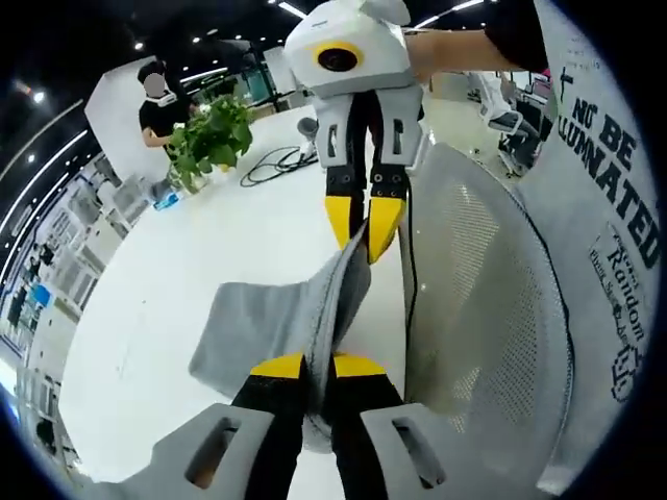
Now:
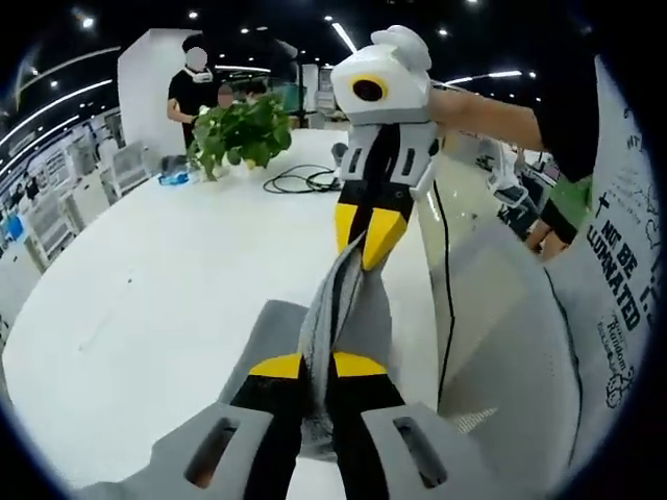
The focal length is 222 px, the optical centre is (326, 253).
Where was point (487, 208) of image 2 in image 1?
[488, 141]
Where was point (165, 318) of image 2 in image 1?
[172, 321]
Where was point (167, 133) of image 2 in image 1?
[154, 159]
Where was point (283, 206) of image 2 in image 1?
[260, 197]
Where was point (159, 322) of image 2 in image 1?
[169, 325]
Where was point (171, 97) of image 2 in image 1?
[144, 127]
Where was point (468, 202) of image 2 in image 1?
[468, 138]
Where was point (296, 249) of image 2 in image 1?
[267, 233]
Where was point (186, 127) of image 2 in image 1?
[168, 149]
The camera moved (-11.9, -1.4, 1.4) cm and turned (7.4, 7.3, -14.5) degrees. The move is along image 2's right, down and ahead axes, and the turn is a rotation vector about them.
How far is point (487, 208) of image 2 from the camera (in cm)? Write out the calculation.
In image 1: (488, 141)
Lens distortion: too large to triangulate
Depth ≈ 234.8 cm
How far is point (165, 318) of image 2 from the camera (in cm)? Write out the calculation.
In image 1: (172, 321)
Lens distortion: too large to triangulate
Depth ≈ 28.4 cm
